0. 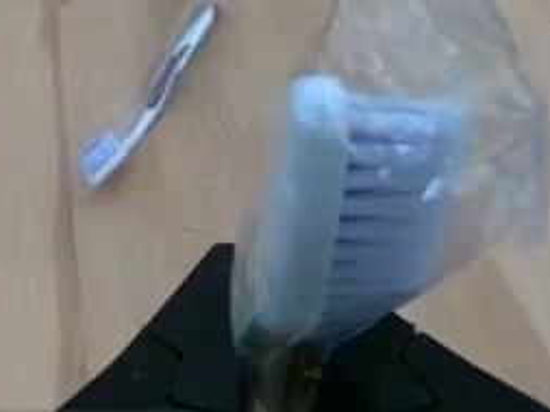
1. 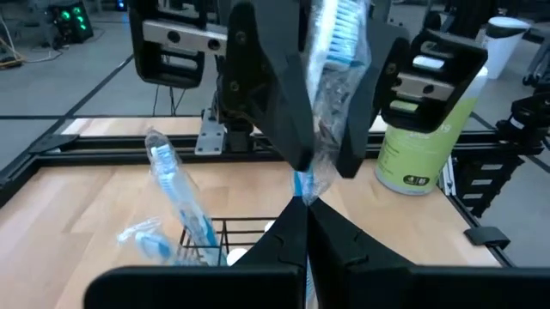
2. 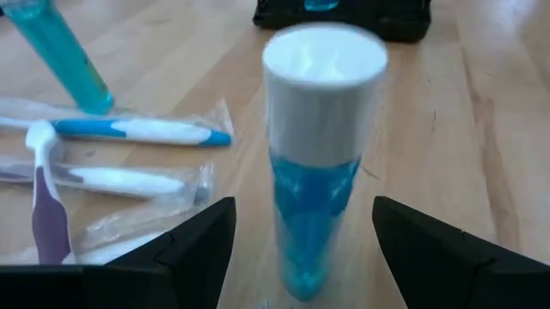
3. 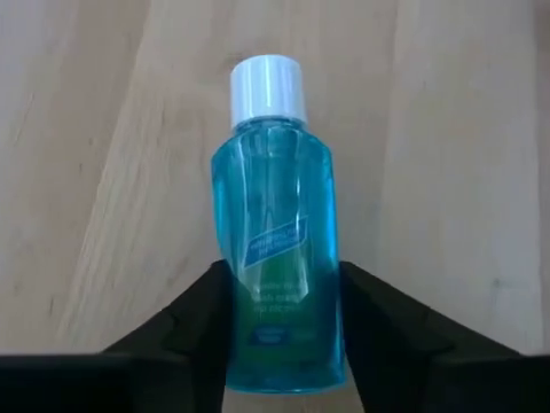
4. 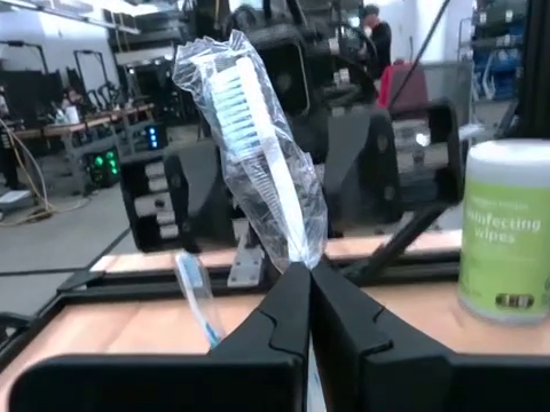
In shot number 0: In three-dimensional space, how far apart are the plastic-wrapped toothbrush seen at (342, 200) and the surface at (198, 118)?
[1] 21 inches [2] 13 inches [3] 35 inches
[2]
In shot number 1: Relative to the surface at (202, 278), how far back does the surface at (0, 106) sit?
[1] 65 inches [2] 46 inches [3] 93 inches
[3]
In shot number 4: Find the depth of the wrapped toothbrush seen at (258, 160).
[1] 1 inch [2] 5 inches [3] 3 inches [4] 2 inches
[2]
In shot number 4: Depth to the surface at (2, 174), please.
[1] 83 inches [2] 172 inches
[2]
